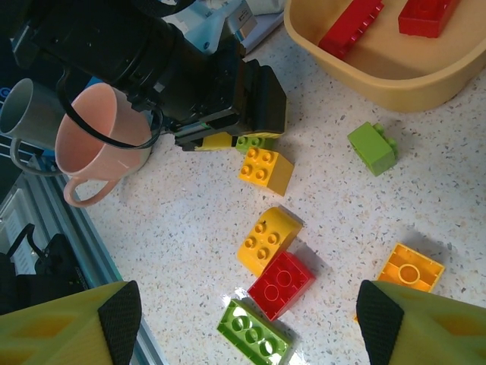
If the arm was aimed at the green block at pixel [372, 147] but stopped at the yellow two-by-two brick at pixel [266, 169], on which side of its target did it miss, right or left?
Left

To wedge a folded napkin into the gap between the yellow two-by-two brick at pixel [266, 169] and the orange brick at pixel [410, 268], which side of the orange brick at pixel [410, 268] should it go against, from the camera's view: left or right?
Left

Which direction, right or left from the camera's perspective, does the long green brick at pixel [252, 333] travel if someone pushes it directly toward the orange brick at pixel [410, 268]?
Right

